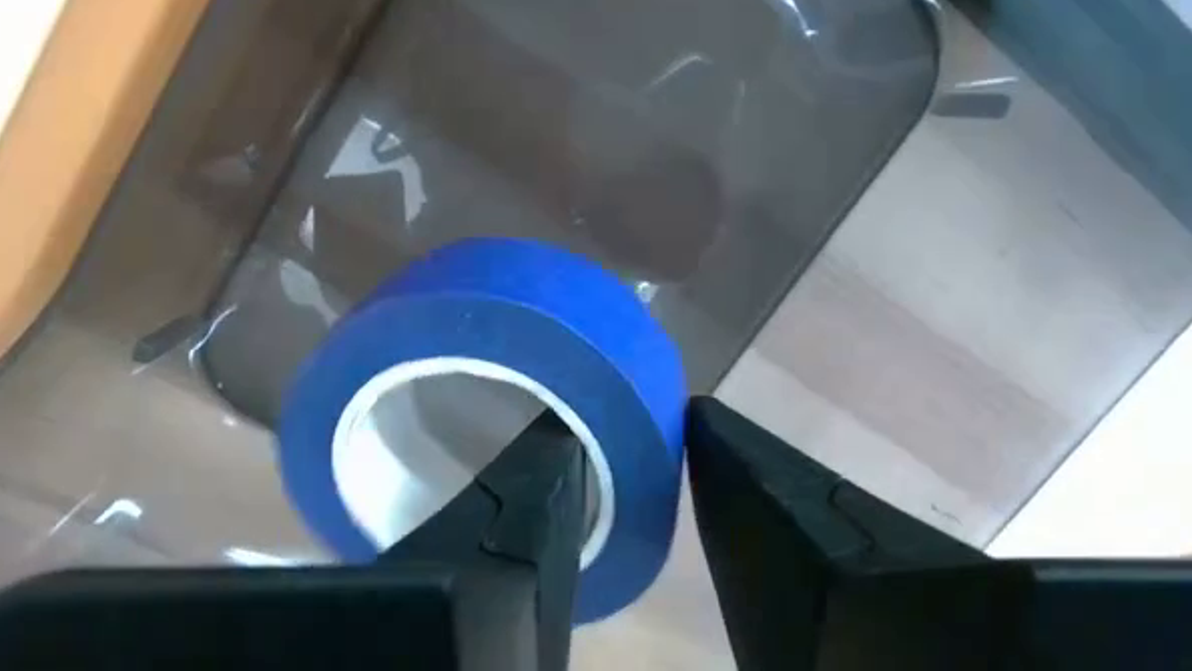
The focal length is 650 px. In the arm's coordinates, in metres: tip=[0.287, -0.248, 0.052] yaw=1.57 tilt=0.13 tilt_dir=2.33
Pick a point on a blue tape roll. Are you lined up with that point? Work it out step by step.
Blue tape roll: pixel (480, 400)
Where the gripper would land: (644, 419)
Gap right in the picture ≈ -0.032 m
Gap up in the picture ≈ -0.019 m (measured in the arm's xy plane; from this camera angle, the point appears above the landing spot)
Picture right, in the arm's axes = (cos(yaw), sin(yaw)) = (cos(1.57), sin(1.57)) = (0.001, 1.000)
Picture up, in the arm's axes = (-sin(yaw), cos(yaw)) = (-1.000, 0.001)
Move = gap right · picture right + gap up · picture up = -0.032 · (0.001, 1.000) + (-0.019) · (-1.000, 0.001) = (0.019, -0.032) m
Target = tip + move = (0.287, -0.248) + (0.019, -0.032) = (0.306, -0.280) m
Length of the move = √(0.019² + (-0.032)²) = 0.037 m
Lined up (within 0.02 m)? 0.037 ≥ 0.02, so no
